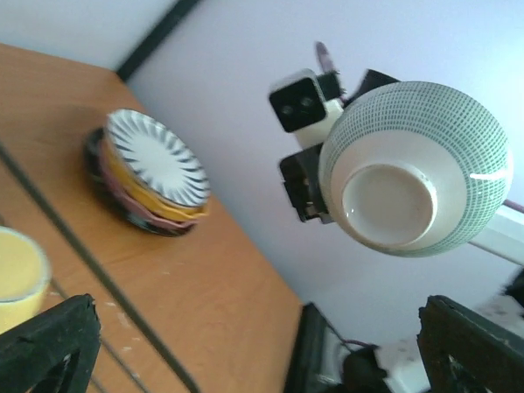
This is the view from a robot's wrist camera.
- If the yellow mug at (x=14, y=273) slid sideways at a constant speed, which way, right or left, would get it out of the photo sooner?
- Left
- Someone who gets it wrong says the yellow mug at (x=14, y=273) is on which side of the gripper in the camera view, left or right?
- Right
